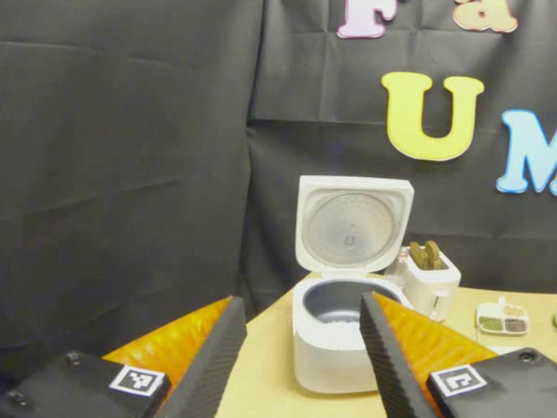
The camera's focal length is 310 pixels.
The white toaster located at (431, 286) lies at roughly 66.6 cm from the camera.
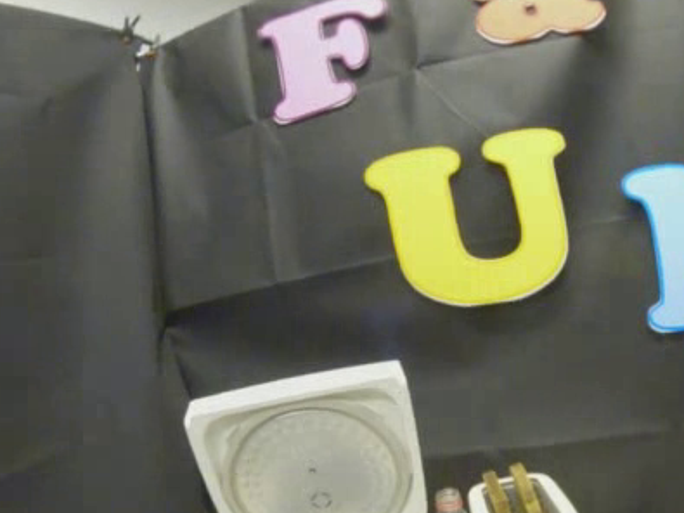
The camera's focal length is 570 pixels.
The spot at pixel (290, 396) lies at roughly 57.7 cm from the camera.
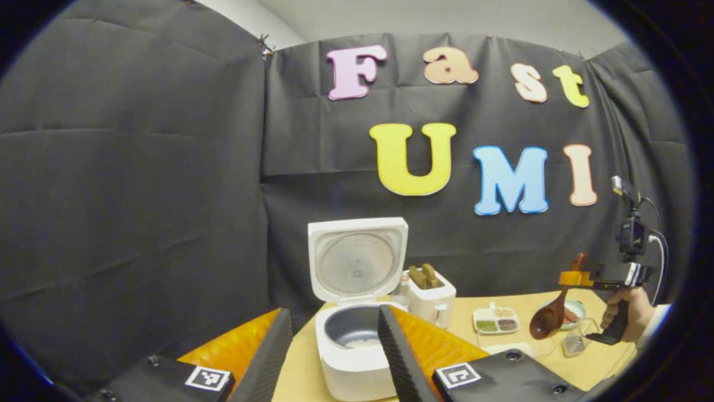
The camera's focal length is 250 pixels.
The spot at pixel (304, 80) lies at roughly 110.8 cm from the camera.
